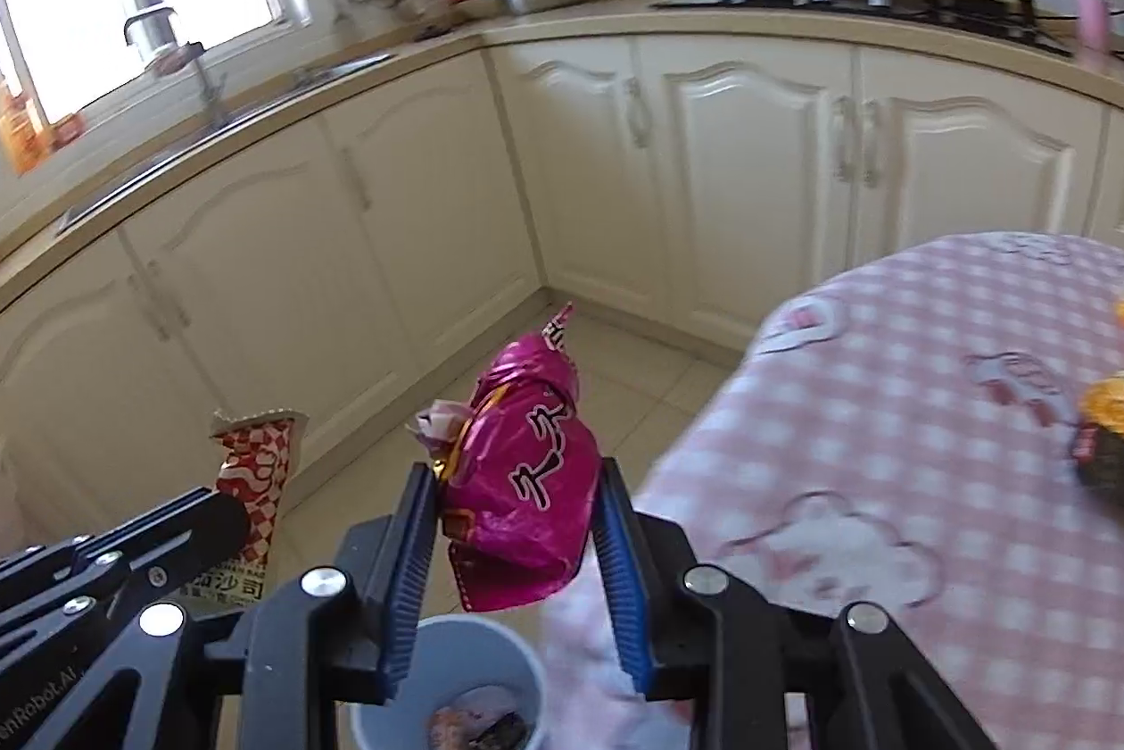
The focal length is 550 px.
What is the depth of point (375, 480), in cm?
121.4
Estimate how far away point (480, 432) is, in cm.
11.6
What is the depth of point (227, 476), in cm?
15.1
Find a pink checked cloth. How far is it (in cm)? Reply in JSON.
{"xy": [883, 449], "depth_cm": 18.6}
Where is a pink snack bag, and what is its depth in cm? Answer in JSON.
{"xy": [516, 457], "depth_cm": 11.2}
